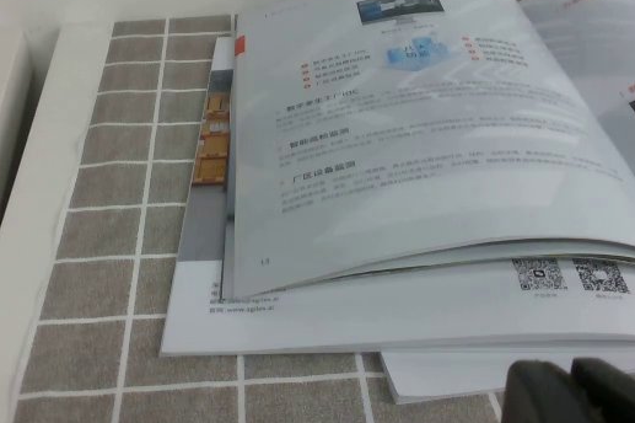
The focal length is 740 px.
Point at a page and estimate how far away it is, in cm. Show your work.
Location: (409, 122)
Opposite edges: (235, 143), (588, 112)
Size in the image = sqrt((588 - 235)**2 + (143 - 112)**2) = 354 px
Real size ~ 19.6 cm
Depth = focal length * real size / size in the image = 740 * 19.6 / 354 = 41.0 cm
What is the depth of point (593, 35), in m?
0.475
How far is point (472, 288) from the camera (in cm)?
32.2
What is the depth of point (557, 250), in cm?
31.9
